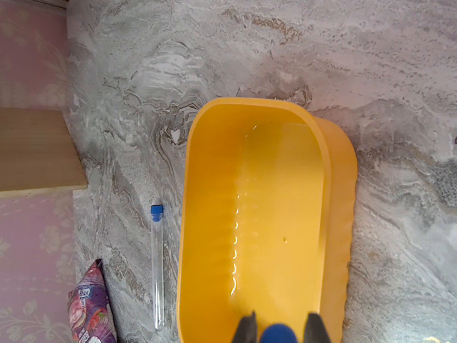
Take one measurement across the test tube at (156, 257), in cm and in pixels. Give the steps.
True span ~ 16.7 cm
Edge pixels: (156, 204), (158, 329)
Span in the image = sqrt((158 - 156)**2 + (329 - 204)**2) = 125 px
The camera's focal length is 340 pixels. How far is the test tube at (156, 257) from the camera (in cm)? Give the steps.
Depth = focal length * true span / span in the image = 340 * 16.7 / 125 = 45.4 cm
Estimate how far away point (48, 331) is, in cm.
69.6
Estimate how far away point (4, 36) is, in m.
0.690
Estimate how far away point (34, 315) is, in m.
0.682
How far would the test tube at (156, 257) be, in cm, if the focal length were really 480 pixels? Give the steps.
Depth = focal length * true span / span in the image = 480 * 16.7 / 125 = 64.1 cm
